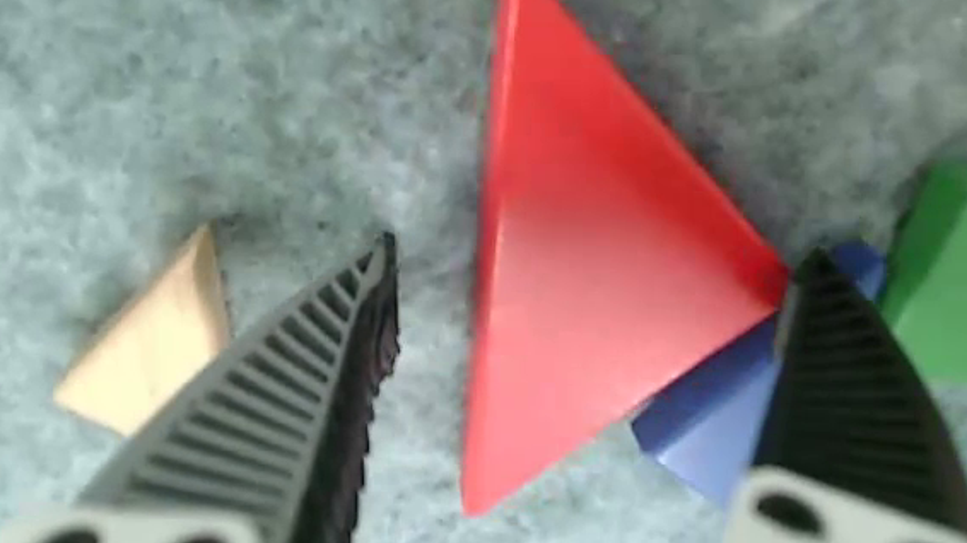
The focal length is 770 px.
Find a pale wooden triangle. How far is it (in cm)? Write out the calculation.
Position in the image: (149, 340)
Endpoints: (86, 418), (221, 277)
Apparent size = √((221 − 86)² + (418 − 277)²) = 195 px
Real size ≈ 2.9 cm
Depth = focal length × real size ÷ apparent size = 770 × 2.9 ÷ 195 = 11.5 cm
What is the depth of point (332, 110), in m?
0.106
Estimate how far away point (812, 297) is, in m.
0.107
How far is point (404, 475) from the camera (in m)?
0.141
